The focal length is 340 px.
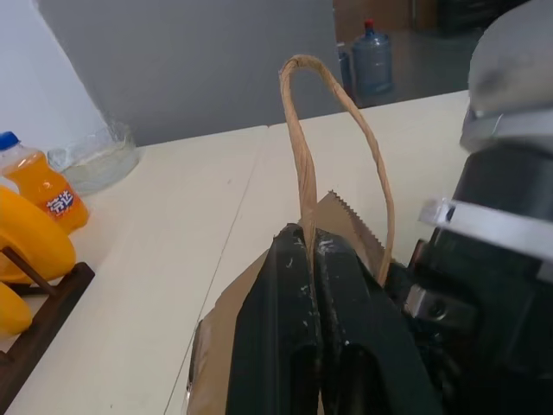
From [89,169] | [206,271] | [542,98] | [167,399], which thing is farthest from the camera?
[89,169]

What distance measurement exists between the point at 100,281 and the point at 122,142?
0.343 m

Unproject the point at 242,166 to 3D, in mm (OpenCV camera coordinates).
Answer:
(-51, -65, 516)

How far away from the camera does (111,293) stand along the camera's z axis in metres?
0.374

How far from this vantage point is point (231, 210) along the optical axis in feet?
1.429

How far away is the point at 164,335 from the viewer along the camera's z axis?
31.1cm

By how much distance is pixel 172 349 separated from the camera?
29.7 cm

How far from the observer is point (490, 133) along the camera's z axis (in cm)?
12.3

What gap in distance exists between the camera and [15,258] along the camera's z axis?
326mm

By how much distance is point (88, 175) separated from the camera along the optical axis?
562 mm

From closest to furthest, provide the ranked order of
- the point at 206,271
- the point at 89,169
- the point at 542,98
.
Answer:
the point at 542,98, the point at 206,271, the point at 89,169

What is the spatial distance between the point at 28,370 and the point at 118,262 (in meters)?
0.137

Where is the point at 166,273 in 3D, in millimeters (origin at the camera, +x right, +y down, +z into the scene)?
(-121, 71, 375)

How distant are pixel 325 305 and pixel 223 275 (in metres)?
0.298

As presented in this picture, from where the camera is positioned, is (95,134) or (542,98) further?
(95,134)

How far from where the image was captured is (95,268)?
16.34 inches

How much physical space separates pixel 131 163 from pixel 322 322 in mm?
621

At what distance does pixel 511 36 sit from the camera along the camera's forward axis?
11.6 cm

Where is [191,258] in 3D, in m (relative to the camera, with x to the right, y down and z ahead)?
(-0.096, 0.055, 0.385)

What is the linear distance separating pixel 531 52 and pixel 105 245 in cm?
46.9

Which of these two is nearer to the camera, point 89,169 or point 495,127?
point 495,127

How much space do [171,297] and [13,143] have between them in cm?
29.4
